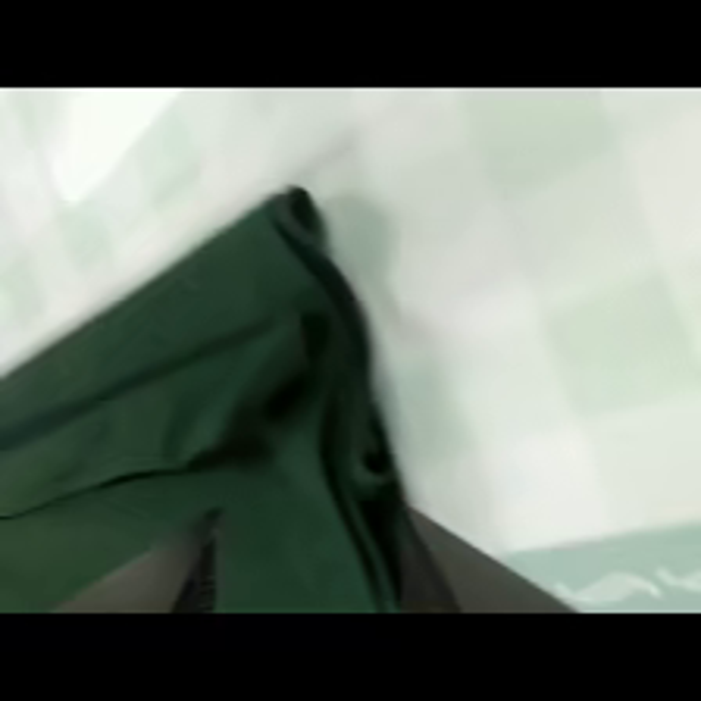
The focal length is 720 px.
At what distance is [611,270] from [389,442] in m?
0.110

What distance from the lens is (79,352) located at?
391 millimetres

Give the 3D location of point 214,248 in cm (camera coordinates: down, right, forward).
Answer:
(-6.3, -4.0, 32.2)

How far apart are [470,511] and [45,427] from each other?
250 millimetres

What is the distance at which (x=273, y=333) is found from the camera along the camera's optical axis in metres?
0.305

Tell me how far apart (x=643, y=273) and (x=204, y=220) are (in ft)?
0.642

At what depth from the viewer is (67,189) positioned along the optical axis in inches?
15.95

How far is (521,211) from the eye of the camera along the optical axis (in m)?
0.240

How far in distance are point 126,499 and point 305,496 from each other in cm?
11.0

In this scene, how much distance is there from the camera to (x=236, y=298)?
0.316 m

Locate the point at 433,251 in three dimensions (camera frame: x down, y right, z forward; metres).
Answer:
(-0.051, 0.048, 0.264)

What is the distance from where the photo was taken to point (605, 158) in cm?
21.9

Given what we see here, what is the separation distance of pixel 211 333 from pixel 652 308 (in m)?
0.184

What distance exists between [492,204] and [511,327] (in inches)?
1.67

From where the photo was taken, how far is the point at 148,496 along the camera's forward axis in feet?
1.193

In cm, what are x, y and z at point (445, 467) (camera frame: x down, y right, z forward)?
(3.1, 5.5, 28.0)

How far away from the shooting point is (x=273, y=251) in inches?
11.81

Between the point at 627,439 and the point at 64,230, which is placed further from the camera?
the point at 64,230

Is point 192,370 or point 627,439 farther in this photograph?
point 192,370

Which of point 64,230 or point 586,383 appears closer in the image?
point 586,383

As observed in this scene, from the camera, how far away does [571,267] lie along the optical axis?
0.762 ft
